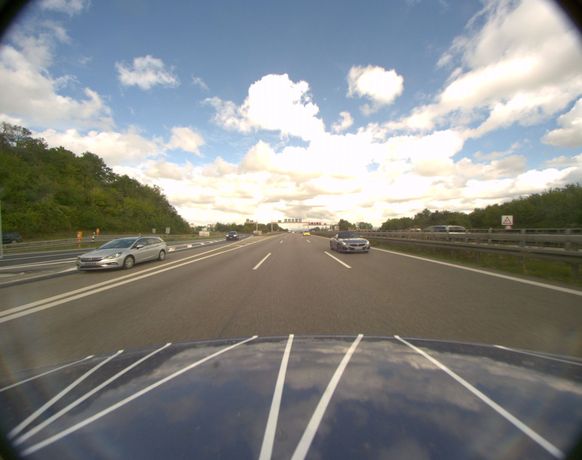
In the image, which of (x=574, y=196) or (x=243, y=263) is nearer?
(x=243, y=263)

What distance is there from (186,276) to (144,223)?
67580 mm

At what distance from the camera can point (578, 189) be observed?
58.6m

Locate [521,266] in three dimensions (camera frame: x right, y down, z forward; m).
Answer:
(7.80, 1.17, 6.97)

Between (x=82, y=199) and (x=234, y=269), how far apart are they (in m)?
58.1

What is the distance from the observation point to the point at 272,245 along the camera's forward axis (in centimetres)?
2246

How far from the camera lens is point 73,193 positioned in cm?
4273

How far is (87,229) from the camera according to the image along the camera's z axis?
43.3 m

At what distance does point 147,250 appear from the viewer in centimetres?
1056

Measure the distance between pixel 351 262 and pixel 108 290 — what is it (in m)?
9.35

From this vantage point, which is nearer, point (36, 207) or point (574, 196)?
point (36, 207)

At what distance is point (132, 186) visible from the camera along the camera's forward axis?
76014mm

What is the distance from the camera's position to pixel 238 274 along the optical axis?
805 cm

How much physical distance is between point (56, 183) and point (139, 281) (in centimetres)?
5270

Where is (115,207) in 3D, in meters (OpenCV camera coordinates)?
(-47.15, -6.69, 54.65)

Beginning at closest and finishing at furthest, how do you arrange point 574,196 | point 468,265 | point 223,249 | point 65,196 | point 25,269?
point 468,265 → point 25,269 → point 223,249 → point 65,196 → point 574,196

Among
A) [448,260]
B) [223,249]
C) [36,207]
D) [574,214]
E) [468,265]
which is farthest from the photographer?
[574,214]

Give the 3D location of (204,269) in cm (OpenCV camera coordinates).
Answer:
(-401, 169, 933)

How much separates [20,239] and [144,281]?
89.5ft

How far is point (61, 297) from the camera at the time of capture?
5735 mm

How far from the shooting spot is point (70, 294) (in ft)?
19.8

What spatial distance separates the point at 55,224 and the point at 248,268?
4878cm

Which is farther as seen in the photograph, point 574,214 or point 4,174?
point 574,214
